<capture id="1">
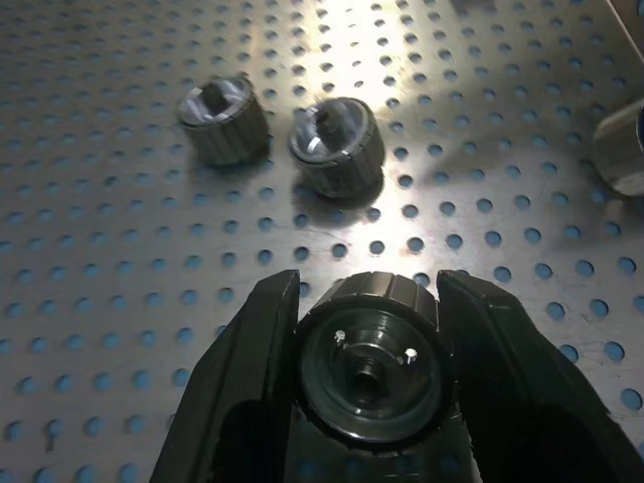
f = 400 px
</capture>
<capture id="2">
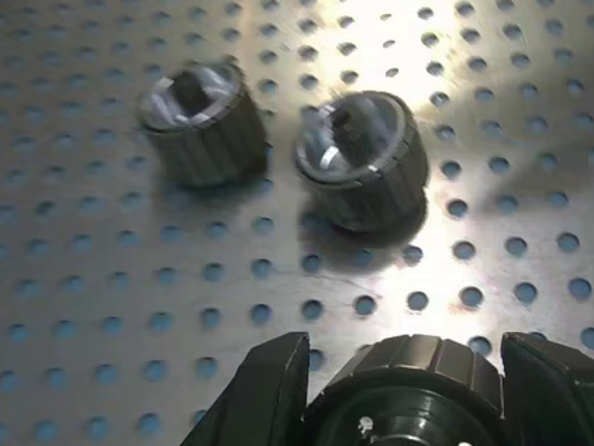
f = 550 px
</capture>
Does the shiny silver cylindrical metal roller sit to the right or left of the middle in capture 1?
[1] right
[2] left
2
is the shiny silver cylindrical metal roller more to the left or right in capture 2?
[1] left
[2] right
1
